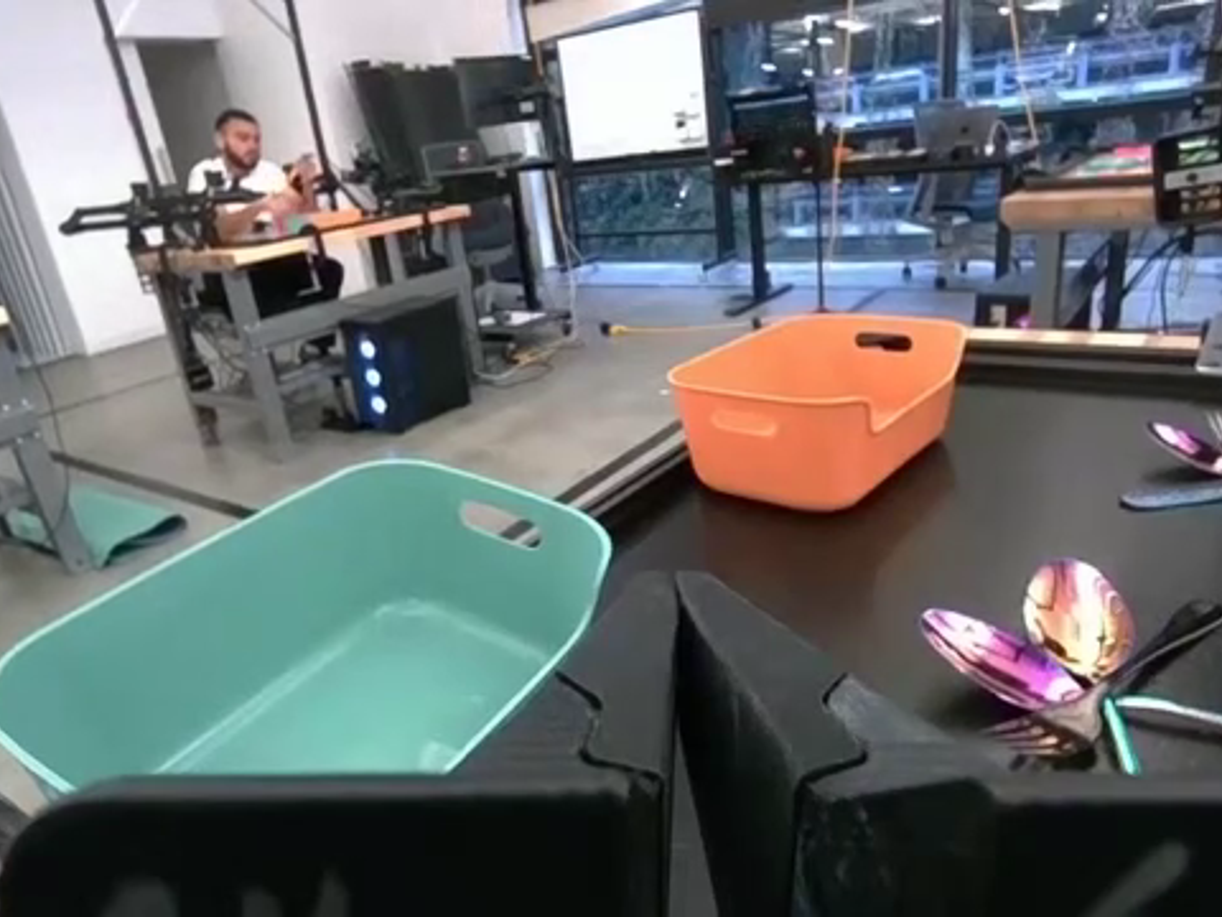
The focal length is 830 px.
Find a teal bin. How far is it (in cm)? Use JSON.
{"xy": [342, 638], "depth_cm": 39.8}
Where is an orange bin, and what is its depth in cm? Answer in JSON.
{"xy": [787, 429], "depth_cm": 49.1}
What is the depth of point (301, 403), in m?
3.93
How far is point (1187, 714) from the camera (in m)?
0.32
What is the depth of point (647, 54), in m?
4.69
